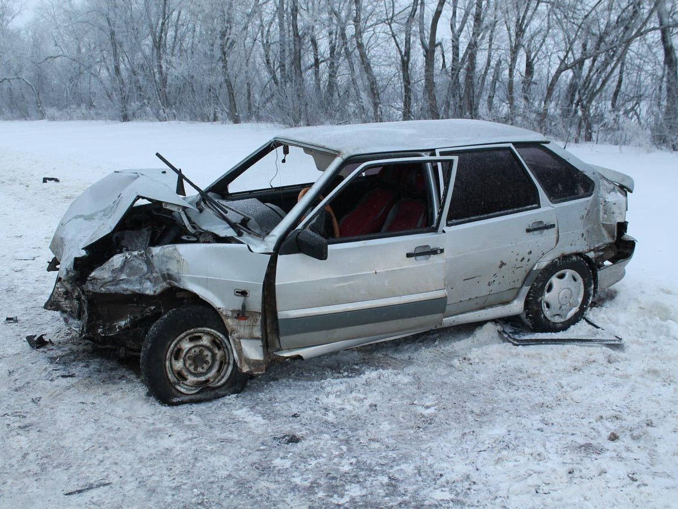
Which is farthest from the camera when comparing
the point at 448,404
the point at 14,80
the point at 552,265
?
the point at 14,80

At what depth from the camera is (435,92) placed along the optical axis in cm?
1680

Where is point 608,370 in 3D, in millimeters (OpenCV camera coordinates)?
(1818, 780, 3980)

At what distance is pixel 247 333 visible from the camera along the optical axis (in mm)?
3557

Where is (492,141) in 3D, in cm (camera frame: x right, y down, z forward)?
(113, -83, 435)

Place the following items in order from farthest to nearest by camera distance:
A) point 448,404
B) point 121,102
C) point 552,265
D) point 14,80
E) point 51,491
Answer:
1. point 14,80
2. point 121,102
3. point 552,265
4. point 448,404
5. point 51,491

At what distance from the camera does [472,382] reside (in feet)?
12.8

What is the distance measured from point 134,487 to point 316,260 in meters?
1.56

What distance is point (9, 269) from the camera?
620 cm

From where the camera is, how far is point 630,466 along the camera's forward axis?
2.99 meters

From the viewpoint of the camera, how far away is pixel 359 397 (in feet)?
12.1

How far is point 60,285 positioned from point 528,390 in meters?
3.05

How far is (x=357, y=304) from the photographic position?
372 centimetres

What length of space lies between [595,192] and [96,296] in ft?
12.3

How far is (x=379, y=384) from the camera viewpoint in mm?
3861

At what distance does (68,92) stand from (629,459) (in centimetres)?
4270

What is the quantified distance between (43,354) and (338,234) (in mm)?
2297

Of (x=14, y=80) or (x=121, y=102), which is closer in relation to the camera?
(x=121, y=102)

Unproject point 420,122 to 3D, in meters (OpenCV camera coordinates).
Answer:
(0.66, -1.08, 4.83)

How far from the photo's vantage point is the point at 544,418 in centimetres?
345

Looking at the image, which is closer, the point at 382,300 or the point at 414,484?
the point at 414,484

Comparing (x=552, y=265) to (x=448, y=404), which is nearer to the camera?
(x=448, y=404)

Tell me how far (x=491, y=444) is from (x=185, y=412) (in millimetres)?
1782
